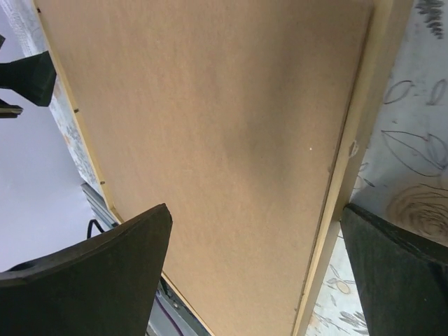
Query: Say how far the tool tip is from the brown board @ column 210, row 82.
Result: 82 millimetres
